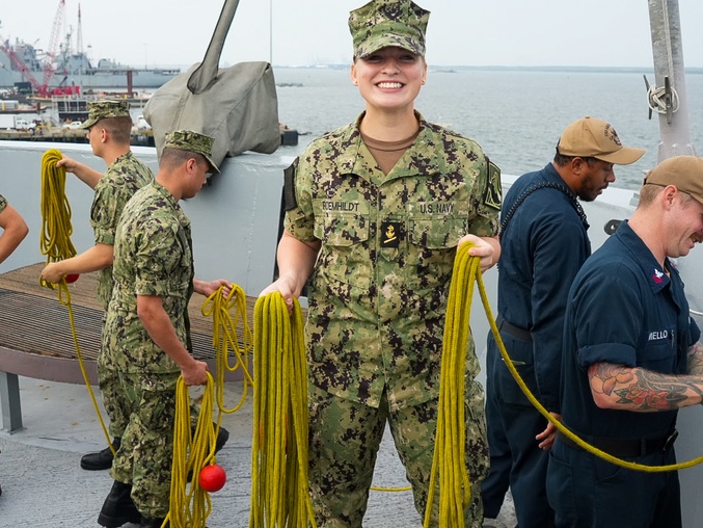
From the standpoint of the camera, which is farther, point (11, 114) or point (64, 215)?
point (11, 114)

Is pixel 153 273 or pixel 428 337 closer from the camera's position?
pixel 428 337

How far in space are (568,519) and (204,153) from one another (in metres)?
1.85

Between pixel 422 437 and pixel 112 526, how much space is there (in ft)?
5.93

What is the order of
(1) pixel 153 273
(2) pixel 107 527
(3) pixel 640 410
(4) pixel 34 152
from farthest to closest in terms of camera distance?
(4) pixel 34 152 > (2) pixel 107 527 > (1) pixel 153 273 > (3) pixel 640 410

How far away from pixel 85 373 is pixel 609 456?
254 cm

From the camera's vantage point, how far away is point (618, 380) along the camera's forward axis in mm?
2184

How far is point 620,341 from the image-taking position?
2180mm

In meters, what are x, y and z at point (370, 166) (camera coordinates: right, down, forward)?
(0.05, -0.29, 2.30)

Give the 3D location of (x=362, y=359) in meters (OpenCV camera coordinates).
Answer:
(0.03, 0.28, 2.32)

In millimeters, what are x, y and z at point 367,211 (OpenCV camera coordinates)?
(45, -153, 2283)

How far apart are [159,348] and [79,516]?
42.1 inches

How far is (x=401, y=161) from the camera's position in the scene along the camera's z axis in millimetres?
2287

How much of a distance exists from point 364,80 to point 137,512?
90.6 inches

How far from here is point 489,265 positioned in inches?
84.0

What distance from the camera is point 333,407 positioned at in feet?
7.79

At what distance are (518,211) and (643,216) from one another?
2.20 ft

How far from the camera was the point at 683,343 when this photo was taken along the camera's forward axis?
7.79 ft

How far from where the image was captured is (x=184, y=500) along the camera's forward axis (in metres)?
3.14

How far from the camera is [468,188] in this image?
2.29m

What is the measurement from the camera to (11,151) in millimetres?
5937

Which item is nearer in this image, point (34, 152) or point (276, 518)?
point (276, 518)

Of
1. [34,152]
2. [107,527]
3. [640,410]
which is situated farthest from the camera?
[34,152]
